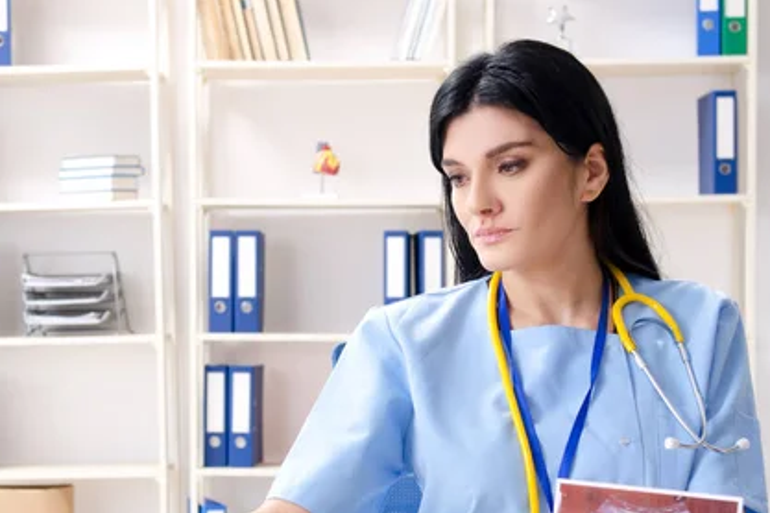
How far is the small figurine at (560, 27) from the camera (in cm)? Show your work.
Endpoints: (564, 4), (562, 48)
Real size ≈ 12.1 cm
Apparent size = √((564 − 562)² + (48 − 4)²) = 44 px
Focal length ≈ 1300 px
Distance from the camera = focal length × real size / apparent size = 1300 × 12.1 / 44 = 357.5 cm
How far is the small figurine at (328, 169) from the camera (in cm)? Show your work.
Endpoints: (329, 143), (322, 195)
Real size ≈ 14.1 cm
Apparent size = √((329 − 322)² + (195 − 143)²) = 52 px
Distance from the camera = focal length × real size / apparent size = 1300 × 14.1 / 52 = 352.5 cm
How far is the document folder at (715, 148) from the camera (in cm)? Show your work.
Endpoints: (717, 90), (719, 194)
Real size ≈ 27.6 cm
Apparent size = √((719 − 717)² + (194 − 90)²) = 104 px
Distance from the camera = focal length × real size / apparent size = 1300 × 27.6 / 104 = 345.0 cm
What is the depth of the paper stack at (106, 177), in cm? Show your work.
Endpoints: (57, 174), (145, 174)
Real size ≈ 23.8 cm
Apparent size = 145 − 57 = 88 px
Distance from the camera = focal length × real size / apparent size = 1300 × 23.8 / 88 = 351.6 cm
